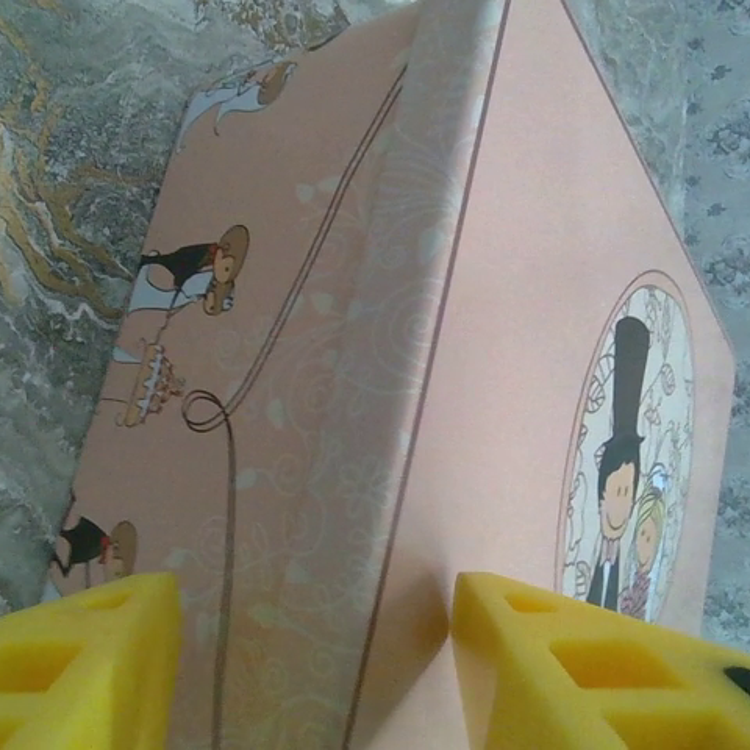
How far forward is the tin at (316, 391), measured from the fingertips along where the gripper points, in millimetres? approx. 19 mm
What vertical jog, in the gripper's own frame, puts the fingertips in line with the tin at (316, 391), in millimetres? up: 27 mm
